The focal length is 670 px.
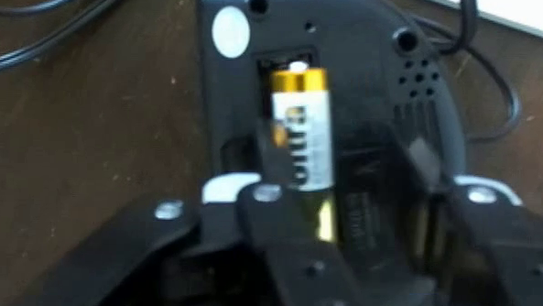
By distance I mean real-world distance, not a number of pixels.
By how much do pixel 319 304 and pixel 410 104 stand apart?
3.78 inches

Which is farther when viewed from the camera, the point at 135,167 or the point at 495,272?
the point at 135,167

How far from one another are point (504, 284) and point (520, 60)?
13.5cm

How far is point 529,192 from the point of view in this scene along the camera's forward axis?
21.9 cm

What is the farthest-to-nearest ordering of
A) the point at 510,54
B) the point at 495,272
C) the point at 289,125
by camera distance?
the point at 510,54 > the point at 289,125 > the point at 495,272

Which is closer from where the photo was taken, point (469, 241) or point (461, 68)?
point (469, 241)

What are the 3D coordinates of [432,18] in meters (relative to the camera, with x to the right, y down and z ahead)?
(0.051, -0.043, 0.217)

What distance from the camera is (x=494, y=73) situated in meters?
0.22

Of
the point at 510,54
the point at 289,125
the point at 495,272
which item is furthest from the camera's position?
the point at 510,54

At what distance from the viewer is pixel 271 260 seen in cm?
10.1

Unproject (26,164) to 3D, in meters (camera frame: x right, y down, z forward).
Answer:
(-0.082, 0.004, 0.221)

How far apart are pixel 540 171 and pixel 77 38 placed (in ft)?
0.51

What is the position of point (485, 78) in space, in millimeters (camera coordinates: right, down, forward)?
(67, -24, 217)

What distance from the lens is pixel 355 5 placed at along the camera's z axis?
0.17 meters

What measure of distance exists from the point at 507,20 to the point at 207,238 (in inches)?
5.41

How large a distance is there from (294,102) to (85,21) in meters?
0.09

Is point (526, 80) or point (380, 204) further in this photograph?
point (526, 80)

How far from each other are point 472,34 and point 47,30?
137 millimetres

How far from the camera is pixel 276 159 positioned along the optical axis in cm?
14.5

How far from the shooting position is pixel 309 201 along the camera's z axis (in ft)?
0.56

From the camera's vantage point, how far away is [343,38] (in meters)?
0.17

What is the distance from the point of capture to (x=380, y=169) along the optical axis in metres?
0.17

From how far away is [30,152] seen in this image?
221 millimetres
